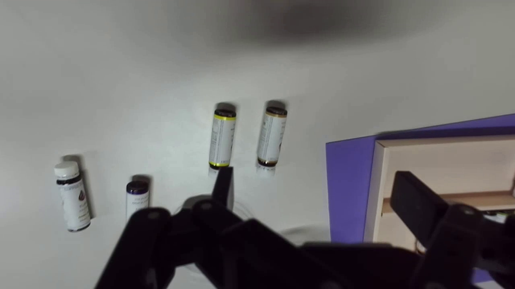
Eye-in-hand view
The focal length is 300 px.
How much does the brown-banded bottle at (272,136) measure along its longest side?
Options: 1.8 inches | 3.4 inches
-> 3.4 inches
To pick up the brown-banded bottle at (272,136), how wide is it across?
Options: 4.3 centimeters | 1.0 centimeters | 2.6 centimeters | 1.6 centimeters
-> 2.6 centimeters
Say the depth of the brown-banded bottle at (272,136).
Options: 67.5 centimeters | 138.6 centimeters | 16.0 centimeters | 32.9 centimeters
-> 32.9 centimeters
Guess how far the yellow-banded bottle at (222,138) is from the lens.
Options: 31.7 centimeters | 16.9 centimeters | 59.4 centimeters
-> 31.7 centimeters
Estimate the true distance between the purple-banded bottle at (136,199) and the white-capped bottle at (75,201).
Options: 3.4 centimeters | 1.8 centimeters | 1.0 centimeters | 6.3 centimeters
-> 6.3 centimeters
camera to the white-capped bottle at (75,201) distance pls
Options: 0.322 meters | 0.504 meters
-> 0.322 meters
